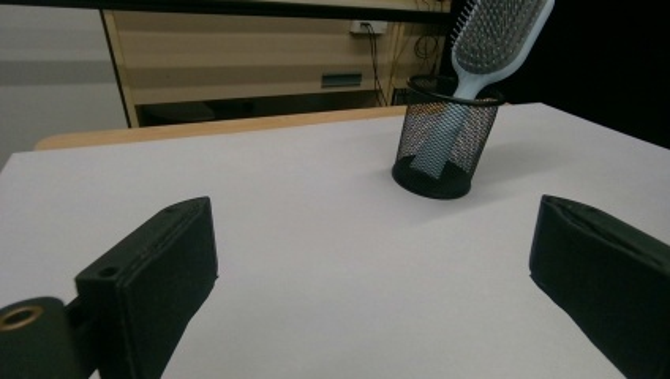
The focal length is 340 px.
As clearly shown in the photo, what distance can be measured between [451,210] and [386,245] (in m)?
0.088

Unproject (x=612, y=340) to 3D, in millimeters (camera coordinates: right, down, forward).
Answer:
(57, 31, 70)

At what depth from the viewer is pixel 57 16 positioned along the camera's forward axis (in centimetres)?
102.7

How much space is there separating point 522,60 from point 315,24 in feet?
4.079

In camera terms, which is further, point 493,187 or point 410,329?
point 493,187

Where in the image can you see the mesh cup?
(447, 146)

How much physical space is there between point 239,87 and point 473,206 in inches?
51.09

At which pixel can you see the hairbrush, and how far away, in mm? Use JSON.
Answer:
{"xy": [495, 37], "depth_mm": 317}

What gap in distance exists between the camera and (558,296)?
0.271 feet

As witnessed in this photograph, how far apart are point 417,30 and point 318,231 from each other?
1.562 metres

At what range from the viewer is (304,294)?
0.723 feet

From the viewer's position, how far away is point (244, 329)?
19.5 cm

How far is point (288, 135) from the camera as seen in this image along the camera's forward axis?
17.14 inches

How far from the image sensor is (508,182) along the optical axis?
0.376 m

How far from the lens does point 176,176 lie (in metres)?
0.330

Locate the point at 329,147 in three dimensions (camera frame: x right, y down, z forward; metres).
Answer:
(-0.007, -0.050, 0.413)

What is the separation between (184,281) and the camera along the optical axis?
0.245 feet

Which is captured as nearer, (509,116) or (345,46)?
(509,116)

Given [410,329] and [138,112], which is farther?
[138,112]
